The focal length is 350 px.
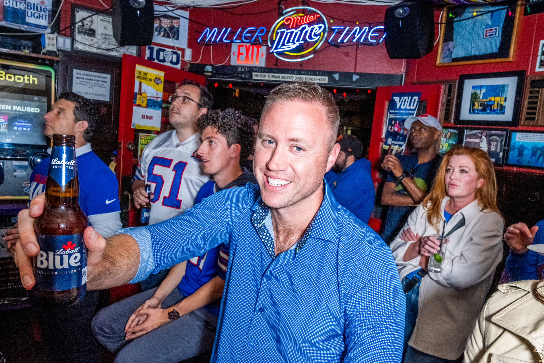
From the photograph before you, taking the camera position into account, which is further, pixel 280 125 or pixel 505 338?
pixel 280 125

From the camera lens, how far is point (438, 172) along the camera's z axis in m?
2.24

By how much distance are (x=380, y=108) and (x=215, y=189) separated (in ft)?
9.66

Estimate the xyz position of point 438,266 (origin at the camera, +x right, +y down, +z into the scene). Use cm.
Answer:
(91, 47, 190)

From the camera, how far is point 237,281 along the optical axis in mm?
1294

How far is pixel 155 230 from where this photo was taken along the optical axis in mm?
1207

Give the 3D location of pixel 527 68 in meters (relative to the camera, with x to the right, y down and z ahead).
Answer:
(2.57, -1.14, 3.49)

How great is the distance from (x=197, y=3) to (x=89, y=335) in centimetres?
434

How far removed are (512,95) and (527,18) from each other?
2.50 feet

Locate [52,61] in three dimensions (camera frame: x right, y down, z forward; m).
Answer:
(-2.54, -1.39, 4.03)

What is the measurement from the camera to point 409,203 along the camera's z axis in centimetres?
302

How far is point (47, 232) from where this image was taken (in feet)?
3.56

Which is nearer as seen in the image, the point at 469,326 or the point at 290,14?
the point at 469,326

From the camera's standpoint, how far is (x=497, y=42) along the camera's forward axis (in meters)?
3.69

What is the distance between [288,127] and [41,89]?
3.90 m

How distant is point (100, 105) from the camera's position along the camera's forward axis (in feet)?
14.4

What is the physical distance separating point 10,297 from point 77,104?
7.35ft

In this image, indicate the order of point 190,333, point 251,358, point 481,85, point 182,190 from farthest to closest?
point 481,85 > point 182,190 > point 190,333 > point 251,358

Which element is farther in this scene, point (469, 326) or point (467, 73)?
point (467, 73)

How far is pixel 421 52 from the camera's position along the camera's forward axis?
11.9ft

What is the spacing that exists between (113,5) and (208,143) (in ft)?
8.45

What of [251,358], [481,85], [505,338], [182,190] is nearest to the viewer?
[505,338]

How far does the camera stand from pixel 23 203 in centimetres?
375
